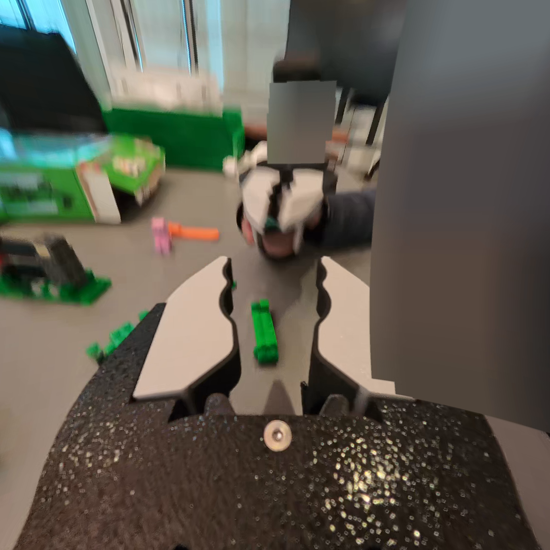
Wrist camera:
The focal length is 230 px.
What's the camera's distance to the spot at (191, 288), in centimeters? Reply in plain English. In this image, the depth of the spot at (191, 288) is roughly 9.9 cm.
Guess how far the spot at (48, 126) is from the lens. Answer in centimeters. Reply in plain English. The spot at (48, 126) lies at roughly 77.6 cm from the camera.
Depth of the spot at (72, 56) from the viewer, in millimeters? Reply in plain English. From the viewpoint of this photo, the spot at (72, 56) is 1049 mm away.
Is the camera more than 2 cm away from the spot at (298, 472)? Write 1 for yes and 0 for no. 1
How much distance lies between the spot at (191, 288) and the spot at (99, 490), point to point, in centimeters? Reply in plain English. The Euclidean distance from the spot at (191, 288) to the spot at (99, 490) measures 6.6 cm.
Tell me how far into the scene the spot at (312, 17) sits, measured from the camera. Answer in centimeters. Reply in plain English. Along the camera's viewing axis, the spot at (312, 17) is 199.3 cm out.
